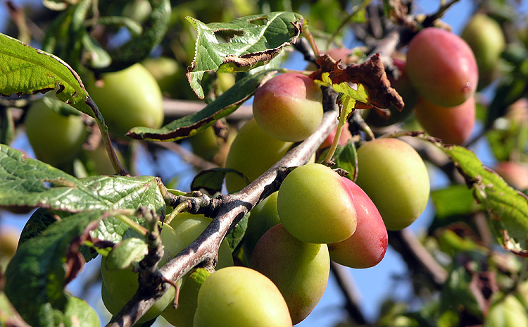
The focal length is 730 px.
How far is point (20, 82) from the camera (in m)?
0.319
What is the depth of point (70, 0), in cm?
47.6
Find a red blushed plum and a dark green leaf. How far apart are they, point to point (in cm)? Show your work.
Red blushed plum: at (393, 180), depth ≈ 34.1 cm
Dark green leaf: at (205, 113), depth ≈ 34.6 cm
Offset in the image plane ≈ 9.4 cm
Depth offset = 34.6 - 34.1 = 0.5 cm
Total distance = √(offset in the image plane² + depth offset²) = √(9.4² + 0.5²) = 9.4 cm
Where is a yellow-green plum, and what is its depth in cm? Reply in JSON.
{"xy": [293, 269], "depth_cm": 30.1}
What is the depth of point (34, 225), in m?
0.294
